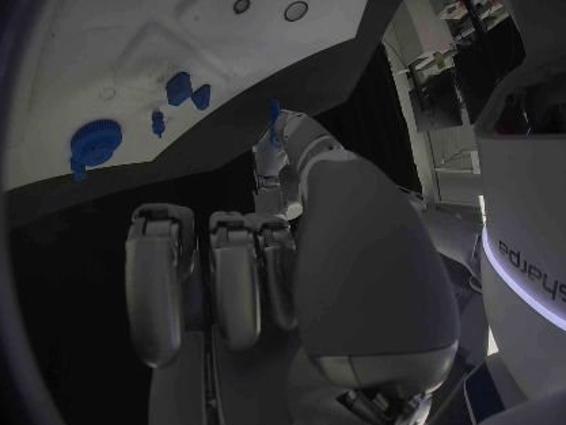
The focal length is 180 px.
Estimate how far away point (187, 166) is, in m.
0.44
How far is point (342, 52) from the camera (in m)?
0.26
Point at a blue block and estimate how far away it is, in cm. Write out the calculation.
Position in the image: (179, 87)
Edges: (177, 75), (180, 104)
Size in pixels = √((180 - 177)² + (104 - 75)²) = 29 px
Real size ≈ 2.2 cm
Distance from the camera = focal length × real size / size in pixels = 180 × 2.2 / 29 = 13.7 cm
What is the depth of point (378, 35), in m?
0.24
